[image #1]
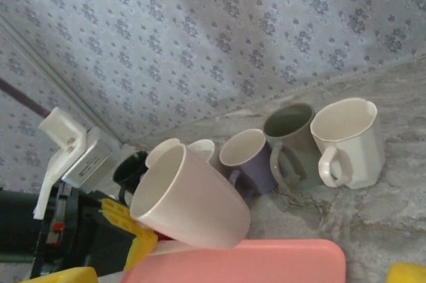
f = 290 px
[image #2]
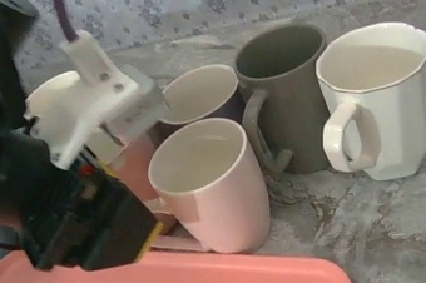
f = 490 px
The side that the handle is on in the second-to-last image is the right.
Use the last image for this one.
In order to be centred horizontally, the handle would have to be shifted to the left.
